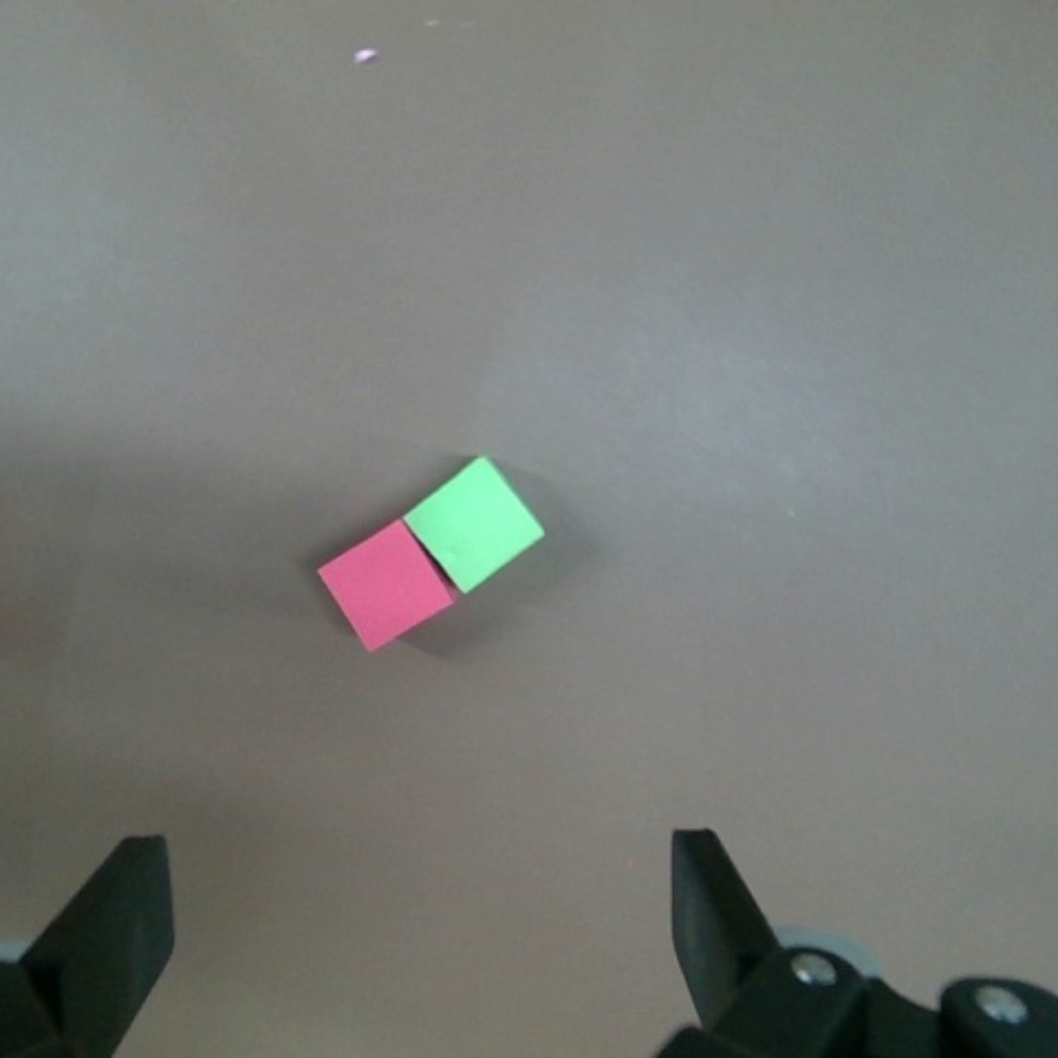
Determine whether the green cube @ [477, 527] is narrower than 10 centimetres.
Yes.

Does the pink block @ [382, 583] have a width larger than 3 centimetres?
Yes.

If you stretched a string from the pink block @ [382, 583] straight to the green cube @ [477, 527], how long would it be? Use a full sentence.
In the real scene, the pink block @ [382, 583] and the green cube @ [477, 527] are separated by 6.5 centimetres, point to point.

